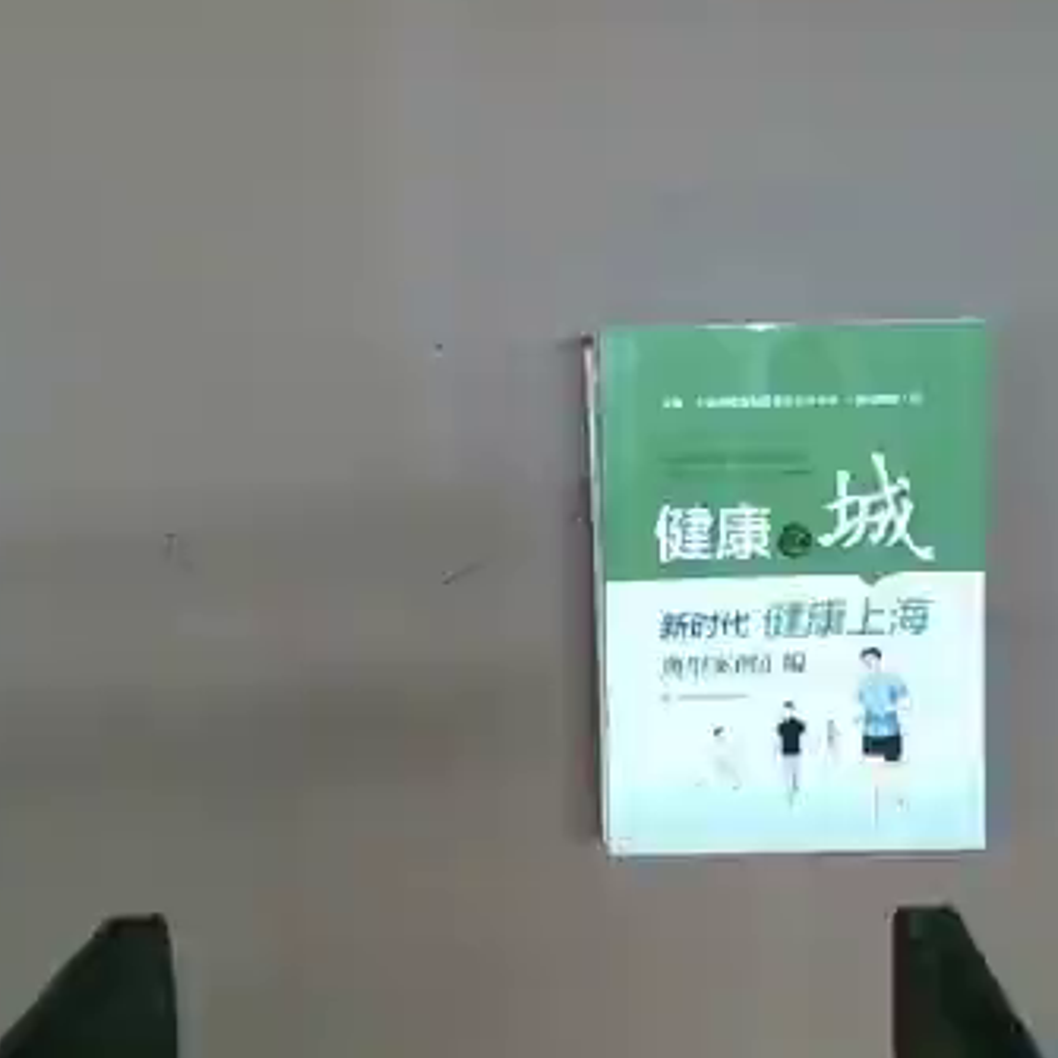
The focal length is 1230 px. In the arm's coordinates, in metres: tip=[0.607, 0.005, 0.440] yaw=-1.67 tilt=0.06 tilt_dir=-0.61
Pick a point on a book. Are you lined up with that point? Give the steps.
Book: pixel (784, 468)
Where the gripper would land: (569, 547)
Gap right in the image ≈ 0.097 m
Gap up in the image ≈ 0.038 m
Image right, in the arm's axes = (cos(yaw), sin(yaw)) = (cos(-1.67), sin(-1.67)) = (-0.099, -0.995)
Image up, in the arm's axes = (-sin(yaw), cos(yaw)) = (0.995, -0.099)
Move = gap right · image right + gap up · image up = 0.097 · (-0.099, -0.995) + 0.038 · (0.995, -0.099) = (0.028, -0.100) m
Target = tip + move = (0.607, 0.005) + (0.028, -0.100) = (0.635, -0.095) m
Distance to move = √(0.028² + (-0.100)²) = 0.104 m
Lined up (within 0.02 m)? 0.104 ≥ 0.02, so no
